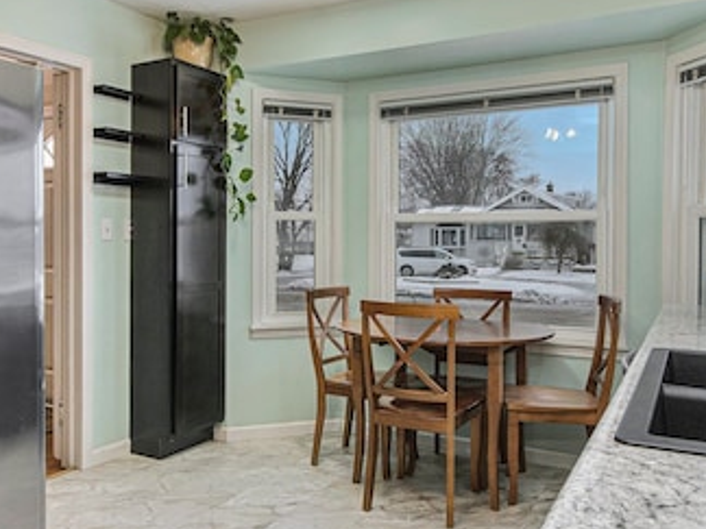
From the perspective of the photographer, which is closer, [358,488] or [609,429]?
[609,429]

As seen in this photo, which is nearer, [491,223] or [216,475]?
[216,475]

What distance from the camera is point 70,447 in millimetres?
3886

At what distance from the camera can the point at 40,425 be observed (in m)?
2.34

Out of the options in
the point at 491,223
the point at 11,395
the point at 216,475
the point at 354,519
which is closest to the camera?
the point at 11,395

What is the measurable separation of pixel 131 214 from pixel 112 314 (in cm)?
59

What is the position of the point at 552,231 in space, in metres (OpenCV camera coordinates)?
(1.14, -0.18, 4.34)

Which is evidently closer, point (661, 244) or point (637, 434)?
point (637, 434)

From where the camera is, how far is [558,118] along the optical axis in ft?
14.1

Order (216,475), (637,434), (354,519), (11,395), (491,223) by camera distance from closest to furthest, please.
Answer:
1. (637,434)
2. (11,395)
3. (354,519)
4. (216,475)
5. (491,223)

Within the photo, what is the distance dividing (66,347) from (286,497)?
146cm

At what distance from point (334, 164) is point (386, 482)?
2.08 metres

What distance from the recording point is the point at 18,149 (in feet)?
7.45

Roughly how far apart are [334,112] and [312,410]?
6.29 feet

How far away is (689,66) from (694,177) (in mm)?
537

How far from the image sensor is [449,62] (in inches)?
172

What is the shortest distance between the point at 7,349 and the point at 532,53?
3172 millimetres

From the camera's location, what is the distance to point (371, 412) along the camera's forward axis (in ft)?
11.2

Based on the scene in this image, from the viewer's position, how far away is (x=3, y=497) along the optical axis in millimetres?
2199

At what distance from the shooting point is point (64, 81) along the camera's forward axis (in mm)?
3932

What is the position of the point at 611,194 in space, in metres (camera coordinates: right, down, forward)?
(1.38, -0.36, 4.11)

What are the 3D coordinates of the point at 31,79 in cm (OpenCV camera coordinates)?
(-101, -58, 233)

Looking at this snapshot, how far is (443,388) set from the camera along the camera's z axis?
3.42 m
